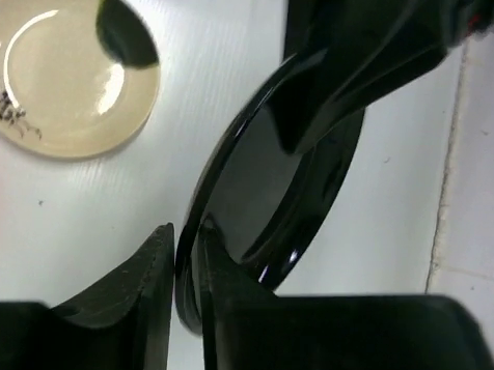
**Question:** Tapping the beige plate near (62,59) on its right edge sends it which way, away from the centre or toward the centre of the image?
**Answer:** away from the centre

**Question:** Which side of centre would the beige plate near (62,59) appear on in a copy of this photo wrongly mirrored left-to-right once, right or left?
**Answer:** right

